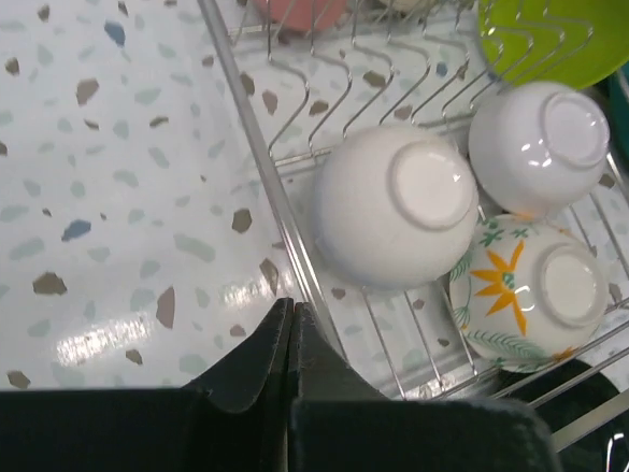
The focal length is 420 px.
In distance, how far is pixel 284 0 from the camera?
314 mm

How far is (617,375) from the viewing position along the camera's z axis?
360 mm

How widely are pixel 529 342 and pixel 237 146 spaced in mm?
250

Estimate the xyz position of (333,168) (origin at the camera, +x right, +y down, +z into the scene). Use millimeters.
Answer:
(12, -43, 267)

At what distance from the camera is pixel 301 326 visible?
11.5 centimetres

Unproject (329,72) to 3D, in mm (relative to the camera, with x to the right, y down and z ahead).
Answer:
(13, -139, 358)

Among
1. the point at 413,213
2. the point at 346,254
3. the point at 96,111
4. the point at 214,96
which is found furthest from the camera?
the point at 214,96

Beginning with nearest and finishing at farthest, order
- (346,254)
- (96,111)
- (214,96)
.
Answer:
(346,254) → (96,111) → (214,96)

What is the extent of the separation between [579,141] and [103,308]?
0.354 m

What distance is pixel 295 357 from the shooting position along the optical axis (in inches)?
3.68

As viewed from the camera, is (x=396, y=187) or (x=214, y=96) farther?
(x=214, y=96)

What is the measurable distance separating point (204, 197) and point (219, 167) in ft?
0.086

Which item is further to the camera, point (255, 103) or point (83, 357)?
point (255, 103)

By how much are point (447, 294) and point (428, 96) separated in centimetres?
17.8

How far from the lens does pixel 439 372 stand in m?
0.320

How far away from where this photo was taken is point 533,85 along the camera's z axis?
1.042 feet

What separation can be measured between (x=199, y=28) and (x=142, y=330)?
0.238 meters

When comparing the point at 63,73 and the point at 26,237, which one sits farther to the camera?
the point at 63,73

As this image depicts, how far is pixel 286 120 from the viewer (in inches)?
13.27

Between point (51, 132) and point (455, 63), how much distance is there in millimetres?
345

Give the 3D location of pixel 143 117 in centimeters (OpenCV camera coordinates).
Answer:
(-12.6, -8.7, 30.8)

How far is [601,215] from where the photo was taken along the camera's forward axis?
398 millimetres

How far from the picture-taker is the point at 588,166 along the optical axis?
301 millimetres
